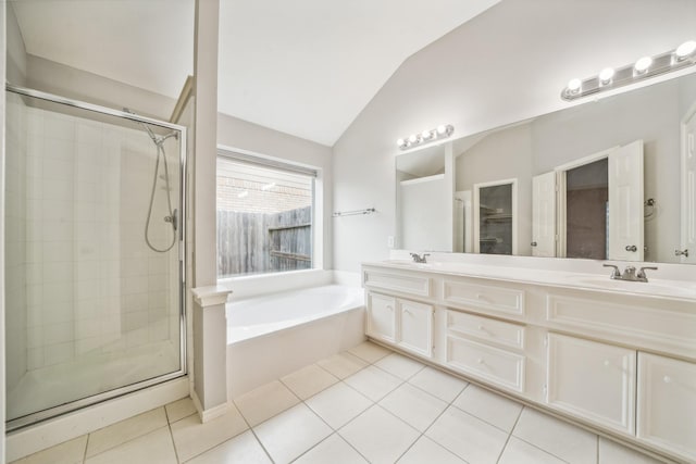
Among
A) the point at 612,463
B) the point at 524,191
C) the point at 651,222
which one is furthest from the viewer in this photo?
the point at 524,191

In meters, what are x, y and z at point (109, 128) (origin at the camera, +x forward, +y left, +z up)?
(1.68, 1.66, 0.72)

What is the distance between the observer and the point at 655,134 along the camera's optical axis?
4.45ft

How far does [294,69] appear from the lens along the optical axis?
222cm

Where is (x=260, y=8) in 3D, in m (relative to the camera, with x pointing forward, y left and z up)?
(1.75, 0.63, 1.62)

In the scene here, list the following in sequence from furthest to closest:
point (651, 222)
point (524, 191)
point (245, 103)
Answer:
point (245, 103) > point (524, 191) > point (651, 222)

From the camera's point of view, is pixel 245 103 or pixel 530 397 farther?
pixel 245 103

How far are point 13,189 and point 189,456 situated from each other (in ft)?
5.60

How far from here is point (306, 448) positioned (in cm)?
118

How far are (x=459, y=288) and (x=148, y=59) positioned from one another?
2834 millimetres

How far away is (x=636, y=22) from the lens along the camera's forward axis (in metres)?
1.42

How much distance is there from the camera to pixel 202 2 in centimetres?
143

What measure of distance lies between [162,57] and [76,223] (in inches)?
53.0

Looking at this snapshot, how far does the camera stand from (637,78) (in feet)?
4.65

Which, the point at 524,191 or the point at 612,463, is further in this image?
the point at 524,191

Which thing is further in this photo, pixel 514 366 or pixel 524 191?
pixel 524 191

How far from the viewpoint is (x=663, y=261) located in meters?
1.34

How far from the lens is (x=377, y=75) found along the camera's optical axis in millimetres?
2561

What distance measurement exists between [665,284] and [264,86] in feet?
10.2

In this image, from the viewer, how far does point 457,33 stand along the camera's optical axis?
6.98ft

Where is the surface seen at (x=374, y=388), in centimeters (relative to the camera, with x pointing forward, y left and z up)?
(163, -18, -106)

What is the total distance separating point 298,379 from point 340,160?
2470mm

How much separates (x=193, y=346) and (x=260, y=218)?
1556 mm
